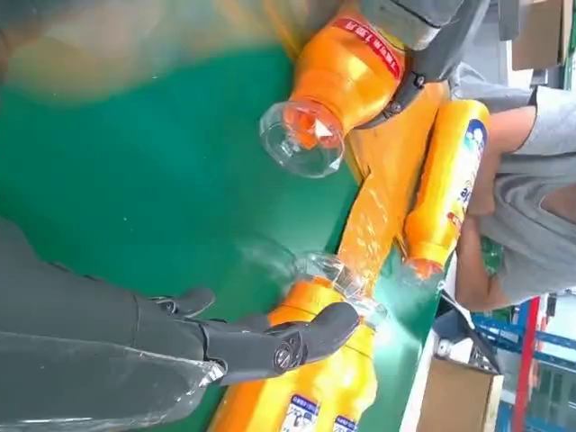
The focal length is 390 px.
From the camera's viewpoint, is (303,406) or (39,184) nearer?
(39,184)

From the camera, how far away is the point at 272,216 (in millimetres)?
339

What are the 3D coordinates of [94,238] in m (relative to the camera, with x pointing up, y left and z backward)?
(-0.013, 0.108, -0.208)

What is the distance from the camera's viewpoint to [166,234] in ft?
0.815

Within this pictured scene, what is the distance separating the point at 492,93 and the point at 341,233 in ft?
2.011

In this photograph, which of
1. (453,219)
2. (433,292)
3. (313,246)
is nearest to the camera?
(313,246)

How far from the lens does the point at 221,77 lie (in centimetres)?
27.0

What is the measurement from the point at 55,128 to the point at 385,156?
0.396 m

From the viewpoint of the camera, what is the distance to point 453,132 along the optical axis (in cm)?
58.3

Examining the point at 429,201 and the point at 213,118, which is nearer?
the point at 213,118

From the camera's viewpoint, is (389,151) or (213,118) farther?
(389,151)

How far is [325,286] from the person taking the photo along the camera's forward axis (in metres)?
0.333

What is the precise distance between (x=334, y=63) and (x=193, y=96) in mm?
106

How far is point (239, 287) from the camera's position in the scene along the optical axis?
315 millimetres

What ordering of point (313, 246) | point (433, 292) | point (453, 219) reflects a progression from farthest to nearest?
point (433, 292) > point (453, 219) > point (313, 246)

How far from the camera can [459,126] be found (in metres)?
0.583

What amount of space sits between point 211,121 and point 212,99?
1.5 centimetres

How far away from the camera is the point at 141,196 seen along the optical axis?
23.0cm

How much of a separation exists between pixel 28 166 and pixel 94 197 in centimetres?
3.7

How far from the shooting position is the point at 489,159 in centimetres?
76.7

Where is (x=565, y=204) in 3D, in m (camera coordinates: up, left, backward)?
(0.021, -0.517, -0.759)

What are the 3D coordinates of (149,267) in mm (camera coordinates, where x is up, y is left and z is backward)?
(-33, 88, -241)

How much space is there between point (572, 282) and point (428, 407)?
0.394 metres
